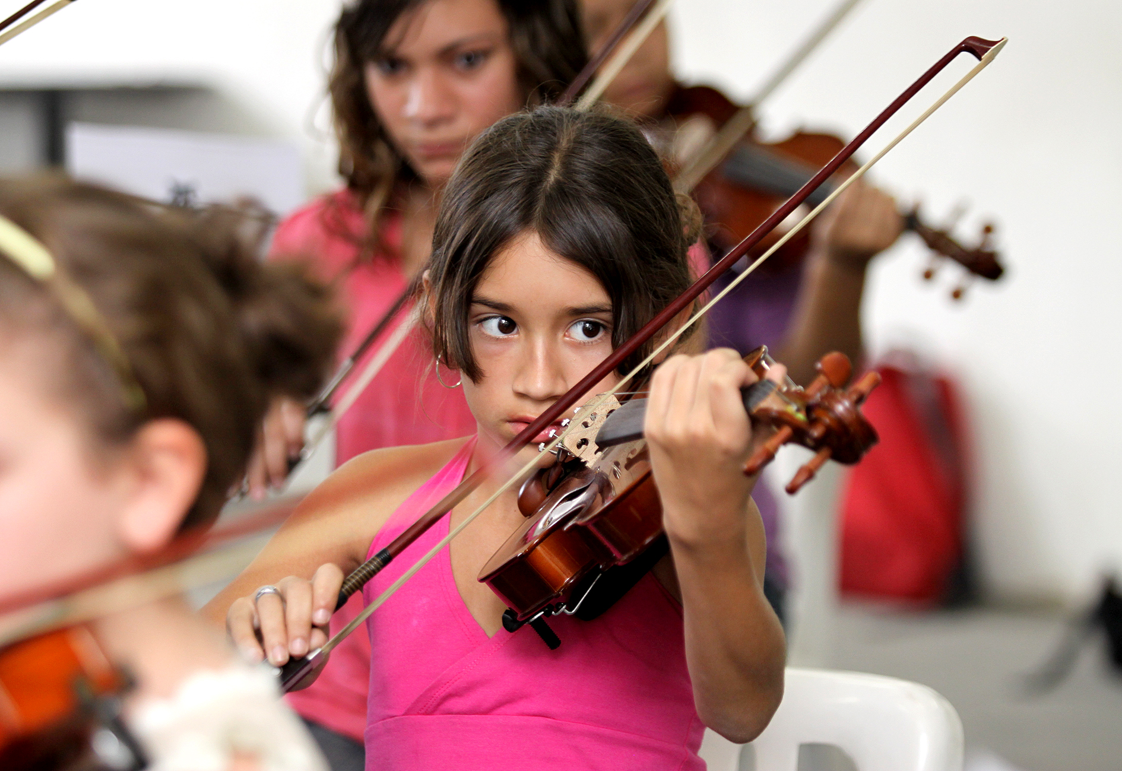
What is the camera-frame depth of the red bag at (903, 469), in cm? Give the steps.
Edges: (914, 364), (890, 598)
Actual size across the view: about 35.7 cm
Apparent size = sqrt((914 - 890)^2 + (598 - 364)^2) = 235 px
Focal length: about 4790 px
Depth = focal length * actual size / apparent size = 4790 * 35.7 / 235 = 727.7 cm
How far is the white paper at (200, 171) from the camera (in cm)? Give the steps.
Edges: (67, 153), (305, 182)
Actual size across the view: about 22.8 cm
Apparent size = sqrt((305 - 67)^2 + (182 - 153)^2) = 240 px
Depth = focal length * actual size / apparent size = 4790 * 22.8 / 240 = 455.1 cm
